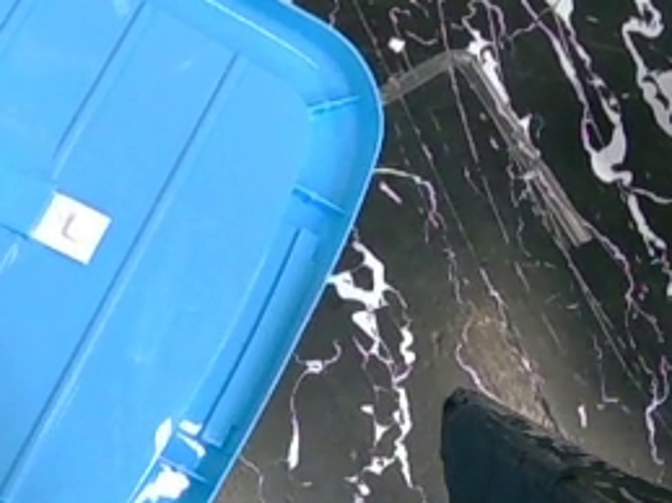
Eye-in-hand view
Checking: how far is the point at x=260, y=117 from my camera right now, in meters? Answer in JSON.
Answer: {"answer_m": 0.392}
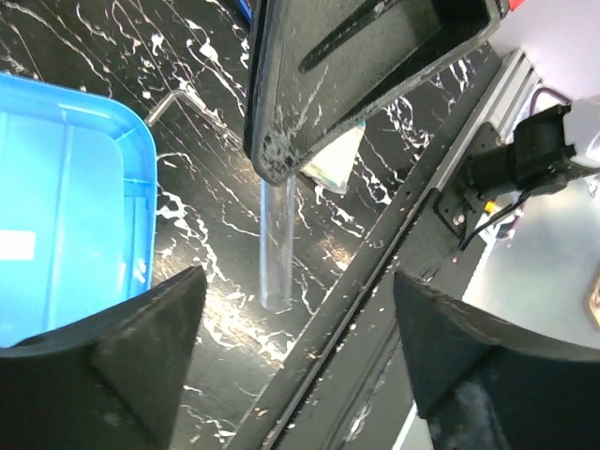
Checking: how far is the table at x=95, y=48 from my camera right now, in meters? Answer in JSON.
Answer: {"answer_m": 0.306}
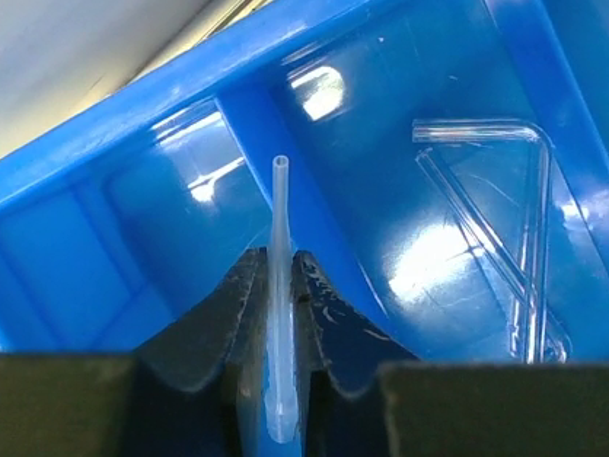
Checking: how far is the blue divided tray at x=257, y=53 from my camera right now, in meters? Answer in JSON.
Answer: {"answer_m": 0.124}
